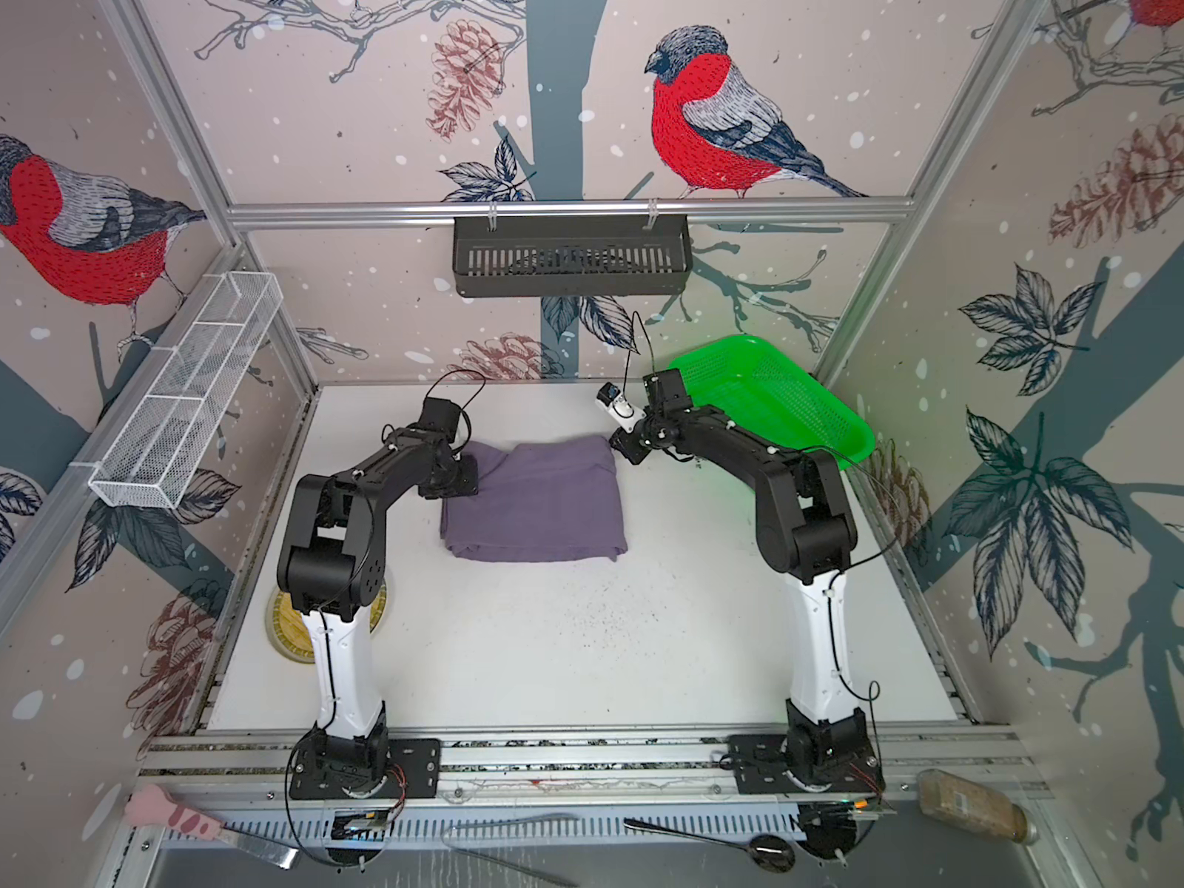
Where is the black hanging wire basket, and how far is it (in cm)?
(493, 257), 97.4 cm
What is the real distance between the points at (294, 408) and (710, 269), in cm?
98.1
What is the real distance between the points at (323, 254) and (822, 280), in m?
1.00
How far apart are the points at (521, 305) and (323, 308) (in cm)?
42.6
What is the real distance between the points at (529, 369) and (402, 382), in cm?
30.6
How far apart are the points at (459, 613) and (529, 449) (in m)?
0.32
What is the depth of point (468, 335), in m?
1.21
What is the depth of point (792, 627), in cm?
65.4
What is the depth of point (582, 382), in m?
1.29
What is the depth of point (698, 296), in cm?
113.6
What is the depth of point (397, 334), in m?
1.20
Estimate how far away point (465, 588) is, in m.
0.93
